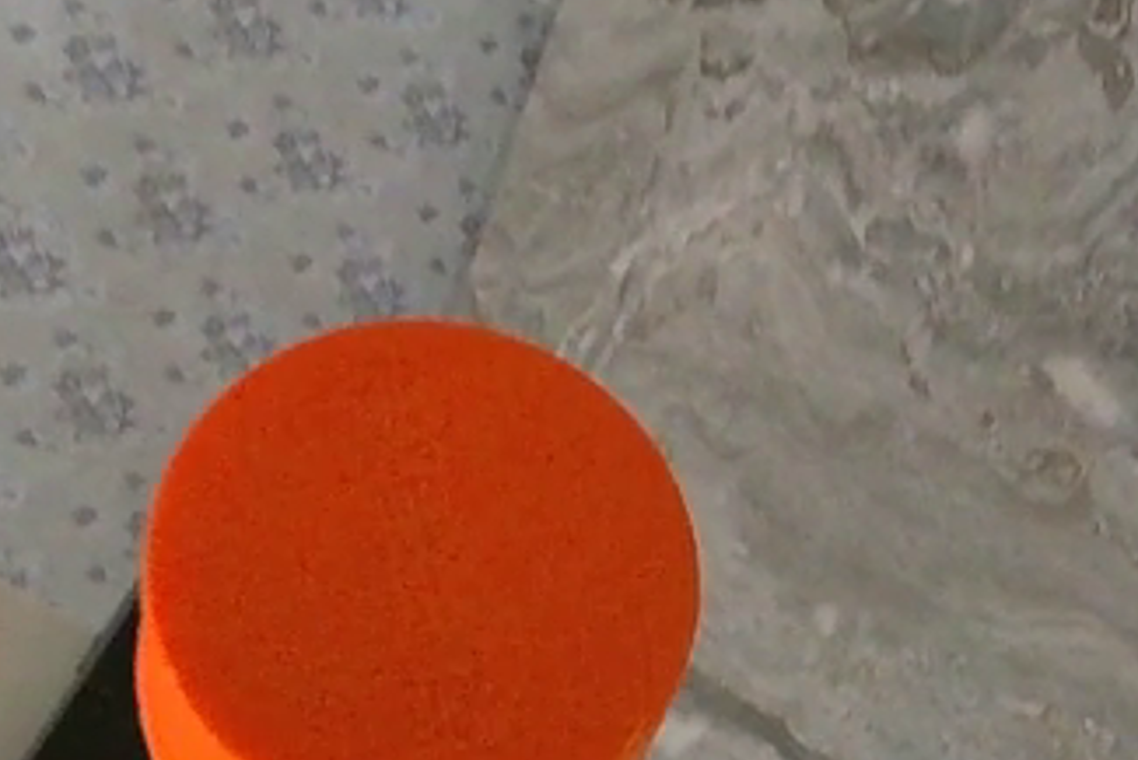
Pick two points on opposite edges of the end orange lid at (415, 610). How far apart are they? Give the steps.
Physical size ≈ 4.6 cm
Opposite edges: (161, 483), (653, 729)
Size in pixels = sqrt((653 - 161)^2 + (729 - 483)^2) = 550 px
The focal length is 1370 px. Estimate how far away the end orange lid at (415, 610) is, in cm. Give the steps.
Distance = focal length * physical size / size in pixels = 1370 * 4.6 / 550 = 11.5 cm
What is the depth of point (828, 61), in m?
0.56
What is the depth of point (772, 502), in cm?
48.7
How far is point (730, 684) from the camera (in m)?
0.47
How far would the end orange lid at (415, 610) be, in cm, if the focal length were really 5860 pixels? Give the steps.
Distance = focal length * physical size / size in pixels = 5860 * 4.6 / 550 = 49.0 cm
